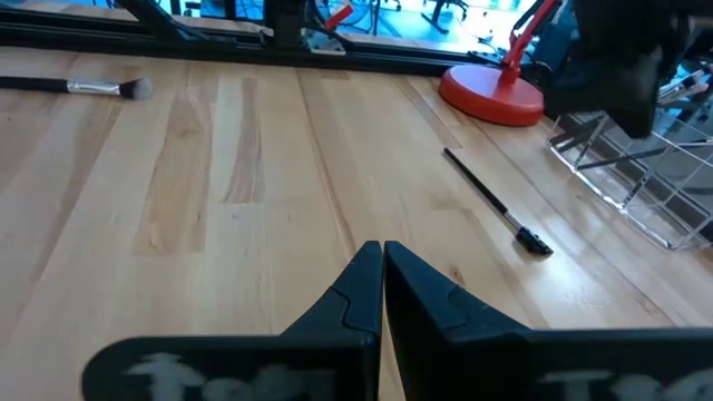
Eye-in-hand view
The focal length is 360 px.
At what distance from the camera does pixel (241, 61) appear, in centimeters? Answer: 48.0 cm
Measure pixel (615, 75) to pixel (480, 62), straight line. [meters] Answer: 0.431 m
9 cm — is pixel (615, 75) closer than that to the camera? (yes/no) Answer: No
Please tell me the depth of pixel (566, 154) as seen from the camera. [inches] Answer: 16.9 in
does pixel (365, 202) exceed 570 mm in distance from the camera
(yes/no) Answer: No
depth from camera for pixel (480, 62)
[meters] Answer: 0.610 m
